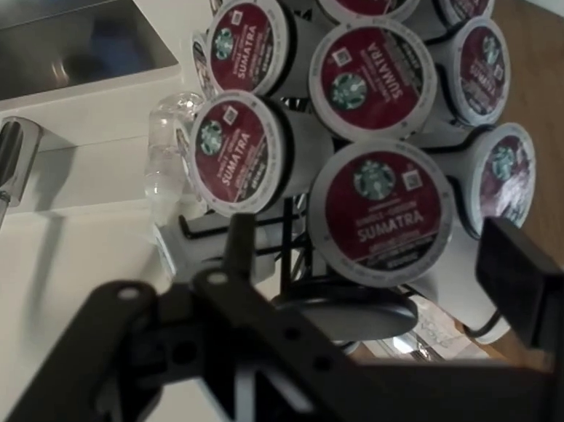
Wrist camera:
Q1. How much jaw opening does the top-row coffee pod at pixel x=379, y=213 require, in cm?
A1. approximately 4.9 cm

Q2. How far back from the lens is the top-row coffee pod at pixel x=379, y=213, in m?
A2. approximately 0.175 m

